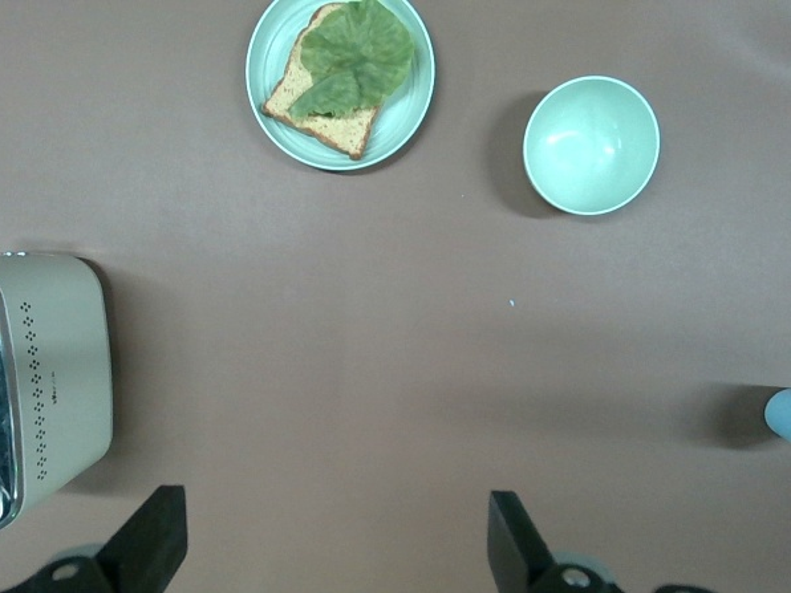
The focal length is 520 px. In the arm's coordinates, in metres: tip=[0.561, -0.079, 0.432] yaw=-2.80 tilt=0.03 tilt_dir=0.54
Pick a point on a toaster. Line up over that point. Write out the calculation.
Toaster: at (25, 344)
Going straight down, the gripper lands at: (373, 342)
Gap right in the image ≈ -0.308 m
Gap up in the image ≈ 0.020 m
Image right, in the arm's axes = (cos(yaw), sin(yaw)) = (cos(-2.80), sin(-2.80)) = (-0.942, -0.335)
Image up, in the arm's axes = (-sin(yaw), cos(yaw)) = (0.335, -0.942)
Move = gap right × image right + gap up × image up = -0.308 × (-0.942, -0.335) + 0.020 × (0.335, -0.942) = (0.297, 0.084) m
Target = tip + move = (0.561, -0.079) + (0.297, 0.084) = (0.858, 0.005) m
Distance to move = √(0.297² + 0.084²) = 0.309 m
Lined up already (within 0.02 m)? 0.309 ≥ 0.02, so no
